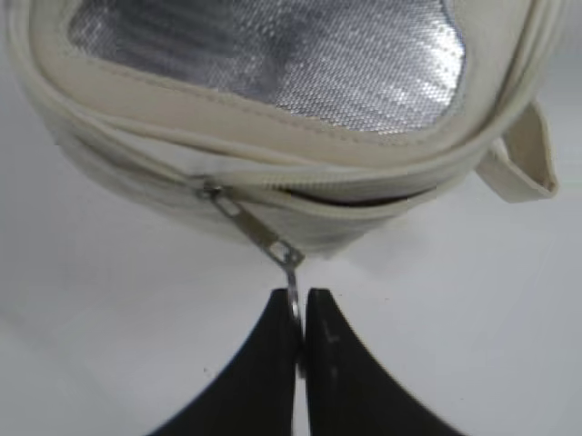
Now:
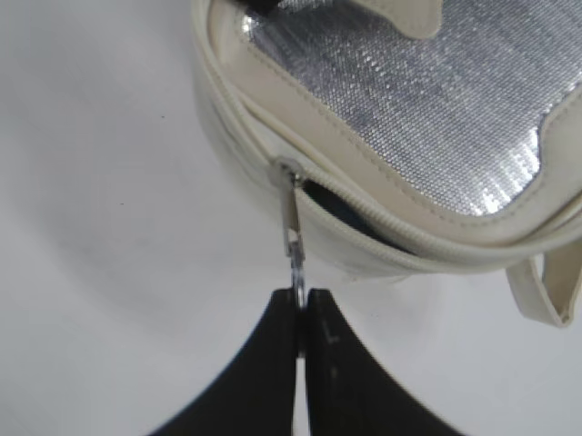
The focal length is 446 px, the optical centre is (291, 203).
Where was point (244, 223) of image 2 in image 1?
[159, 239]
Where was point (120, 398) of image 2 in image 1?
out of view
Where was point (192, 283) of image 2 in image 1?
[115, 317]
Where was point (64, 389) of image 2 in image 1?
out of view
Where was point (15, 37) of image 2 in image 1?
out of view
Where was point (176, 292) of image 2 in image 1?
[100, 329]
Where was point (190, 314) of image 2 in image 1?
[120, 350]
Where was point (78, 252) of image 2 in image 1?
out of view
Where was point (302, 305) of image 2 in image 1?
on the gripper
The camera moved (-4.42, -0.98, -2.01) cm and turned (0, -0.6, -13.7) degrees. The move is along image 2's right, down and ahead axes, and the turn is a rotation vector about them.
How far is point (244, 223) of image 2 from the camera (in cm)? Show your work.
In image 1: (159, 239)
Lens distortion: small
Corrected for the turn = (159, 239) rotated by (0, 0.6, 13.7) degrees = (159, 207)
Disparity in x = 159 - 244 = -85 px
Pixels from centre = 159 - 291 = -132 px
Depth = (focal length * move right - pixels from centre * move ahead) / disparity = (446 * (-4.42) - (-132) * (-2.01)) / (-85) = (-1971.32 - 265.32) / (-85) = -2236.64 / (-85) = 26.3 cm
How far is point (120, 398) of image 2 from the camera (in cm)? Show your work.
In image 1: out of view, so can't triangulate
Depth ≈ 24.1 cm
